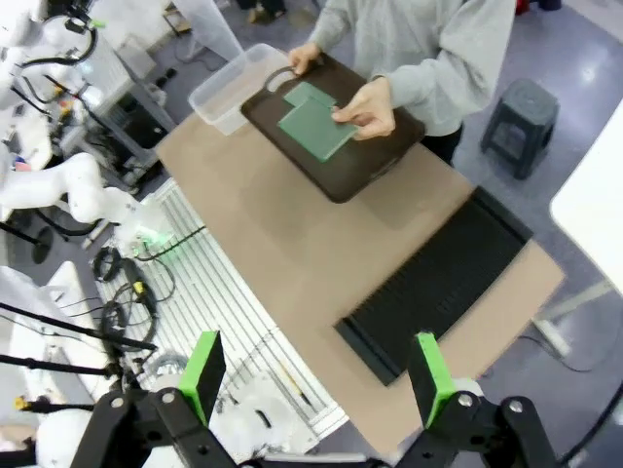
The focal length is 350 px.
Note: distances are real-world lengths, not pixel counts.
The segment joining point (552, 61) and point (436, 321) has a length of 2353 millimetres.
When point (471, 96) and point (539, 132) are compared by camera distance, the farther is point (539, 132).
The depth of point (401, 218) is 829 millimetres.
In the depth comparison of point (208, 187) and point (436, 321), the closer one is point (436, 321).
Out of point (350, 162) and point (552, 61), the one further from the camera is point (552, 61).
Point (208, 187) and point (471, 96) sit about 767 millimetres from each other.
